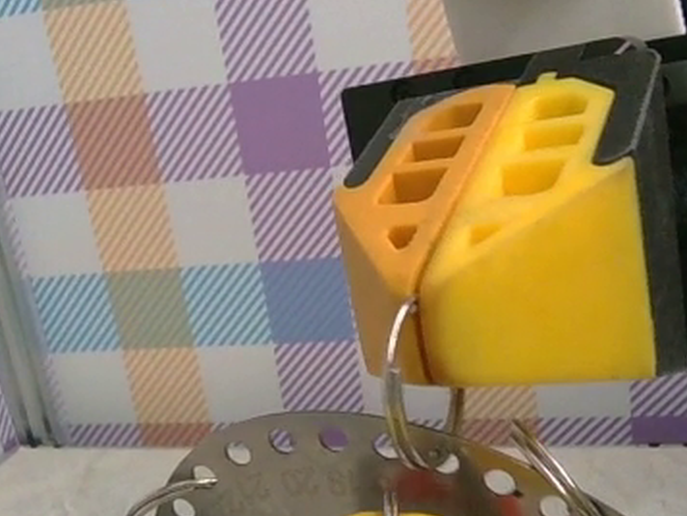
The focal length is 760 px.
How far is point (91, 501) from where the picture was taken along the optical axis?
26.74 inches

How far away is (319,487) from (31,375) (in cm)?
82.2

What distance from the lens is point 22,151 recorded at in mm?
799

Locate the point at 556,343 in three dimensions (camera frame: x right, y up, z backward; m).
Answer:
(0.029, -0.012, -0.102)

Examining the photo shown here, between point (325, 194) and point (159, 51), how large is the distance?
207 millimetres

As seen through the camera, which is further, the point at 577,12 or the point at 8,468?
the point at 8,468

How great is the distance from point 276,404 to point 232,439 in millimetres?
710

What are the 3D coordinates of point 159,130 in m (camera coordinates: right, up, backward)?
(-0.180, 0.125, -0.757)

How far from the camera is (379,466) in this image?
0.109 m

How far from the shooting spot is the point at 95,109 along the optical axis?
2.514 feet

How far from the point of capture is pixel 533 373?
0.101m

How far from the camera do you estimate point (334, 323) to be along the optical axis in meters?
0.769

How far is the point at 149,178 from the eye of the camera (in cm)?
77.4

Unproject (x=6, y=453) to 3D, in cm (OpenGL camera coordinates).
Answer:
(-36.8, -21.4, -84.3)

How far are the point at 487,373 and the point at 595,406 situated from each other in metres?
0.670

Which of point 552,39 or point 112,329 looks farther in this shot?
point 112,329

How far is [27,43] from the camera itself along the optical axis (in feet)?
2.506

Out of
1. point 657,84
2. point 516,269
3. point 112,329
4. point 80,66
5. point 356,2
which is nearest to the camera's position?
point 516,269

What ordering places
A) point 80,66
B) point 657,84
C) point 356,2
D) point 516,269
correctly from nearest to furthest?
1. point 516,269
2. point 657,84
3. point 356,2
4. point 80,66

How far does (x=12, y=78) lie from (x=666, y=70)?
2.471 feet

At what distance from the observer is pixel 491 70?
6.45 inches

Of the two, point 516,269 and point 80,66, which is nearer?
point 516,269

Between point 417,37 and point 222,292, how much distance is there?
321mm
